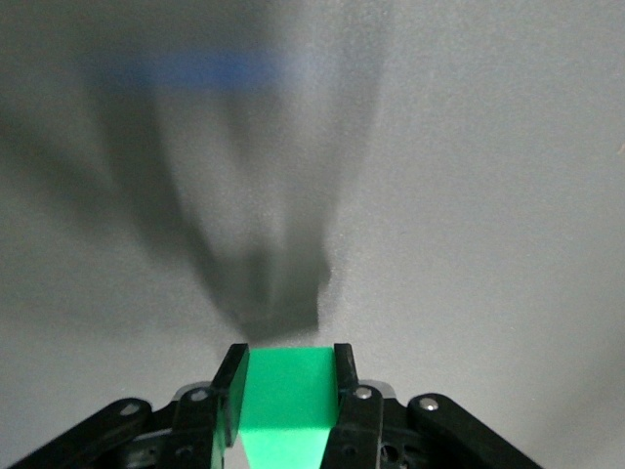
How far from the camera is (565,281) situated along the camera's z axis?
0.616ft

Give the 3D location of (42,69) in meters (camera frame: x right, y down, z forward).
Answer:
(-0.071, -0.044, 0.098)

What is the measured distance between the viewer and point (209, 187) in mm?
125

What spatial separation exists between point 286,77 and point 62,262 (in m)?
0.101

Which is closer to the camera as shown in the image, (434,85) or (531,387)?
(434,85)

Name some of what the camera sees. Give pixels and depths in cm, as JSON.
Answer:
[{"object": "green cube", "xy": [287, 397], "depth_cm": 13.5}]

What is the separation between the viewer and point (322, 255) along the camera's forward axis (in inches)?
5.95

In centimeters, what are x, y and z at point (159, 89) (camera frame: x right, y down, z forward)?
(-4.4, -4.2, 10.6)

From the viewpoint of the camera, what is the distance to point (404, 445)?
0.346 feet

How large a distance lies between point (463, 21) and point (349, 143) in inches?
1.85

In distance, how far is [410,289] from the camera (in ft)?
0.564

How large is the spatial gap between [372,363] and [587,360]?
5.82 inches

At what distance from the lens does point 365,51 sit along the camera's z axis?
0.108 m

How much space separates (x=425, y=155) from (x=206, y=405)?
0.107m

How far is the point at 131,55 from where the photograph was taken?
10.0 cm

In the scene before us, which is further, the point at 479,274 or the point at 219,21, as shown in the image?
the point at 479,274

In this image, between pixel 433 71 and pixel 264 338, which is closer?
pixel 433 71

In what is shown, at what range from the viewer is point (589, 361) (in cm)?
24.0
